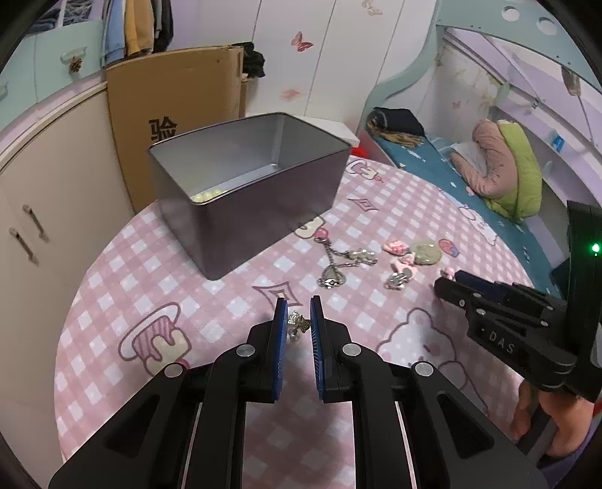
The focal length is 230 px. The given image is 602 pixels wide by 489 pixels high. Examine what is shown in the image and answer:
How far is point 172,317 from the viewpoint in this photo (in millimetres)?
132

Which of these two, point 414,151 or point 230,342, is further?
point 414,151

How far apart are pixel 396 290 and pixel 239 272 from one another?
0.125 m

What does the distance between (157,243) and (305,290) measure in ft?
0.408

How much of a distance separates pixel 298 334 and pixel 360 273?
7.3 centimetres

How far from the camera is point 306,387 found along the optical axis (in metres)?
0.121

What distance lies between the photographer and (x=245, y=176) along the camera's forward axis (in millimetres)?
237

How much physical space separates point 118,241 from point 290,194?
0.153 m

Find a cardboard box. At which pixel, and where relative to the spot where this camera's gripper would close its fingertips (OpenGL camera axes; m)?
(177, 102), offset (-0.371, 0.496, -0.411)

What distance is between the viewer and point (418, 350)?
145mm

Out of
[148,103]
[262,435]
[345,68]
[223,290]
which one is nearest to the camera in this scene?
[262,435]

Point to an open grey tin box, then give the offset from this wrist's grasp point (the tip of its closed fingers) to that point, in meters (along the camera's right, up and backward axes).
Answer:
(263,211), offset (-0.021, 0.060, -0.016)

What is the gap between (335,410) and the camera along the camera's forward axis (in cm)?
11.3

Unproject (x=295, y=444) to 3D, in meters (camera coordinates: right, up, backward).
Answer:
(-0.001, -0.108, -0.097)

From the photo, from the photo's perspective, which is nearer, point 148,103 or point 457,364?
point 457,364

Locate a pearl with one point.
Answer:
(297, 324)

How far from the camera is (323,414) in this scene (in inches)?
4.36

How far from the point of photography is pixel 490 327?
0.095 m

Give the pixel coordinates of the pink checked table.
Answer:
[181, 286]

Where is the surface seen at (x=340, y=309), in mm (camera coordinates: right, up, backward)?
(31, -41, -159)

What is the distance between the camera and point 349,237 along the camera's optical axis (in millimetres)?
206
